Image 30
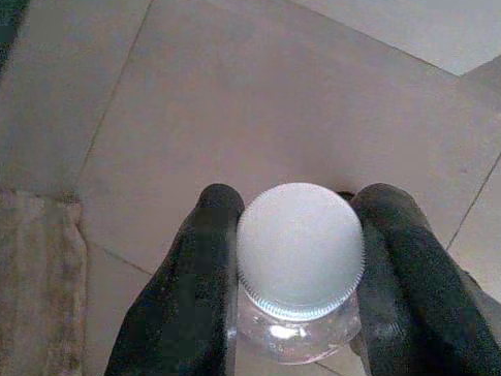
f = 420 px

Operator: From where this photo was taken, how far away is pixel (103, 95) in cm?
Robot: 71.7 cm.
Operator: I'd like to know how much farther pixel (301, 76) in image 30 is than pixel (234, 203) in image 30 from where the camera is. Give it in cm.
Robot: 55.2 cm.
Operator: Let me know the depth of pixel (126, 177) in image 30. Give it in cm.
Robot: 71.5 cm.
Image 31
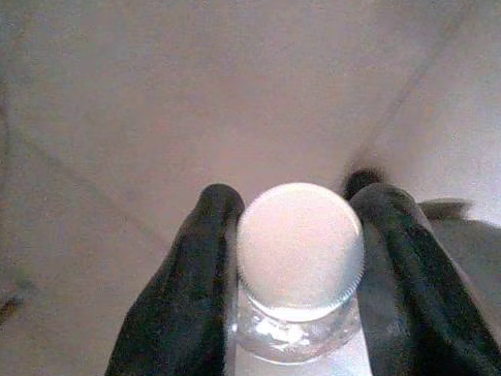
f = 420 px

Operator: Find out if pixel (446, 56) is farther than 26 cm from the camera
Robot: Yep.
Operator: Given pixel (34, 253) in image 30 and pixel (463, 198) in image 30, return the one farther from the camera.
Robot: Pixel (34, 253) in image 30.
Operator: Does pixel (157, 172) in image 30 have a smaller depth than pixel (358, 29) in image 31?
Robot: Nope.
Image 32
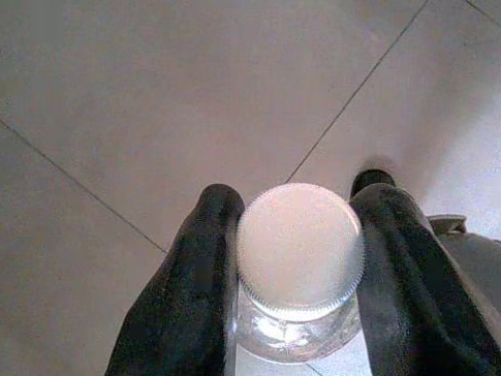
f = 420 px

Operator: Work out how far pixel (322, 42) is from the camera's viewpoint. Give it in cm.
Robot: 62.1 cm.
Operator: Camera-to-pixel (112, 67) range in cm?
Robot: 69.3 cm.
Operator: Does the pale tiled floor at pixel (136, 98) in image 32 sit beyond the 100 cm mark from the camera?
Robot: Nope.
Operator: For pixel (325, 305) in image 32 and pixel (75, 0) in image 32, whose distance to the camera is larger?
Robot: Pixel (75, 0) in image 32.
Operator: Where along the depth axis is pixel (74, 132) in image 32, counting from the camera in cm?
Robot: 72.2 cm.
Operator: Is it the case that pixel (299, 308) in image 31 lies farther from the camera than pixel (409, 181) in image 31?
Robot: Nope.
